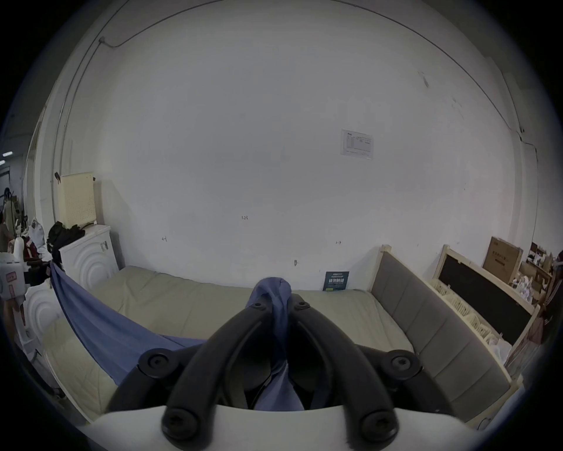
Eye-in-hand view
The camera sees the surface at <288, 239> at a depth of 104.5 cm.
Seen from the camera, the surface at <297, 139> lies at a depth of 89.6 cm.
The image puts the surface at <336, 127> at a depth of 87.0 cm.
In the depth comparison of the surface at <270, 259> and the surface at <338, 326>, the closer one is the surface at <338, 326>.
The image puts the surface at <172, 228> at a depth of 102.4 cm.
